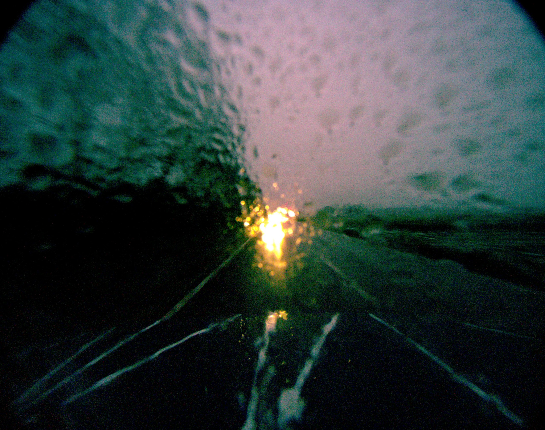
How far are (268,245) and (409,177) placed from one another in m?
8.76

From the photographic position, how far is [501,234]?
2307 cm

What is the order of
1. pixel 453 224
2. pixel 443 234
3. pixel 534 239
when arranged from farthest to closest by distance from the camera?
pixel 453 224
pixel 443 234
pixel 534 239

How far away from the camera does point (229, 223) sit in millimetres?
33115

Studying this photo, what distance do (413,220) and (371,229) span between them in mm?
32778

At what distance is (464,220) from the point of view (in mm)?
54621

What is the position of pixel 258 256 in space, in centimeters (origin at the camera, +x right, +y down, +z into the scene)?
(-63, 162, 792)

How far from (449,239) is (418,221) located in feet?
138

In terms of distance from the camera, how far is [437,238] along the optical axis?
20338mm

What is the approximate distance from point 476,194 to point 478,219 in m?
78.3

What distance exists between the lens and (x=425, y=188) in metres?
2.12

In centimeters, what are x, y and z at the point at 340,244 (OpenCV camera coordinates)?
(371, 153, 1061)

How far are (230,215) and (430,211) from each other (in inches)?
1281

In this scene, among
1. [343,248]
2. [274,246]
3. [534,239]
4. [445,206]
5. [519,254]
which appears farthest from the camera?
[534,239]

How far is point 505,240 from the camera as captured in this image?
18.7m

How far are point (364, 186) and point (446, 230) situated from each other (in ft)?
127

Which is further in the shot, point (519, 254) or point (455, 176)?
point (519, 254)

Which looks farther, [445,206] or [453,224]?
[453,224]

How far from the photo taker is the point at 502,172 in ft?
5.48

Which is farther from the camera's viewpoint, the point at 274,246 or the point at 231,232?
the point at 231,232

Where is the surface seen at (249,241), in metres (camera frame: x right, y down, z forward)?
(-1.56, 1.59, 12.48)

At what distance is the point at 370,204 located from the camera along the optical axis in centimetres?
233

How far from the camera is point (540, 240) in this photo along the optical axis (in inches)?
713
